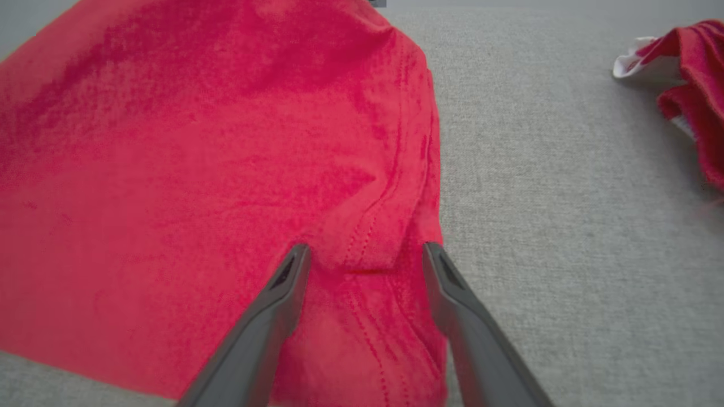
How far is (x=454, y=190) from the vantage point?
0.130 meters

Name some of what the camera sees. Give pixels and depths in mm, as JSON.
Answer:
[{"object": "garment", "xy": [198, 169], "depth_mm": 143}]

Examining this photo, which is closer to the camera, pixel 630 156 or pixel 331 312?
pixel 331 312

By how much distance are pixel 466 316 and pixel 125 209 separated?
0.514ft

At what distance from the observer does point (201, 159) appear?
146 millimetres

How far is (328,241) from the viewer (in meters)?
0.114

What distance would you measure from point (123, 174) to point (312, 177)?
0.330 feet

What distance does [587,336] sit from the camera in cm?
9.9

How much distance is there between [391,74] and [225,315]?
149 mm

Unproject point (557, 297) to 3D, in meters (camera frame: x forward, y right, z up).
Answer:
(0.105, 0.075, -0.027)

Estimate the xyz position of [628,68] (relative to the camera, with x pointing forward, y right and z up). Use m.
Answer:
(0.165, 0.167, 0.099)

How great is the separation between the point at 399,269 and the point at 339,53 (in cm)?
13.2

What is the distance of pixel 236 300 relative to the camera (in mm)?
111

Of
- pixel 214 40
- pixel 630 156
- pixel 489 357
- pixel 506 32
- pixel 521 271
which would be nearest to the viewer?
pixel 489 357

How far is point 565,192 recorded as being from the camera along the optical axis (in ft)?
0.415

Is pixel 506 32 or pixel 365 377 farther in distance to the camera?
pixel 506 32

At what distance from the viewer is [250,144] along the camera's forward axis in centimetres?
14.9

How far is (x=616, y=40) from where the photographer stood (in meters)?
0.197
